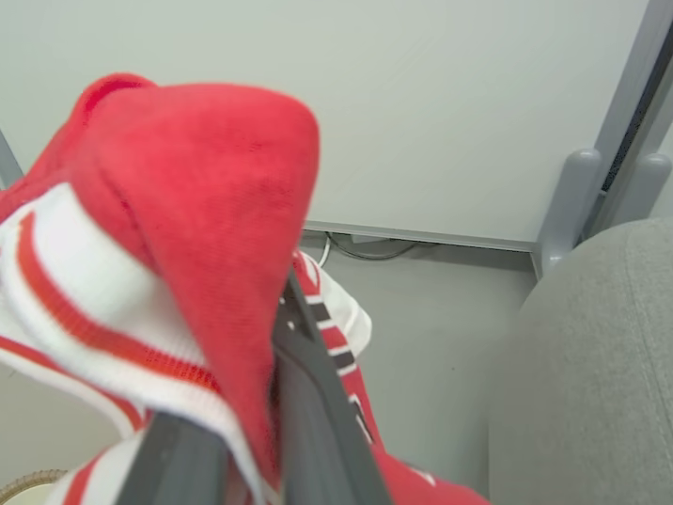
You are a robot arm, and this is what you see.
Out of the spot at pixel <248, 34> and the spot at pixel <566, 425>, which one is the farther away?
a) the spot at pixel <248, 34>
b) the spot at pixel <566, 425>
a
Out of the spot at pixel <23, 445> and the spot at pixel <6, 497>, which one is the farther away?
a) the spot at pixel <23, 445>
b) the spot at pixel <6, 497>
a
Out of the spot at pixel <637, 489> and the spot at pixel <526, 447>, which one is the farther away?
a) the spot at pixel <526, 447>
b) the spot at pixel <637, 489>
a
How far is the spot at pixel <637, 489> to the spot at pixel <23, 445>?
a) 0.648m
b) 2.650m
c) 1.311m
a
